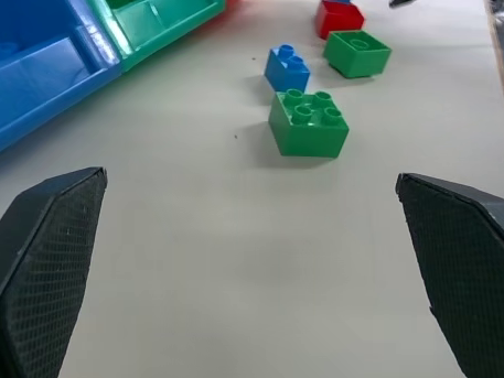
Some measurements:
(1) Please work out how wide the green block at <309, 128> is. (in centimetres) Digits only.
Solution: 4.2
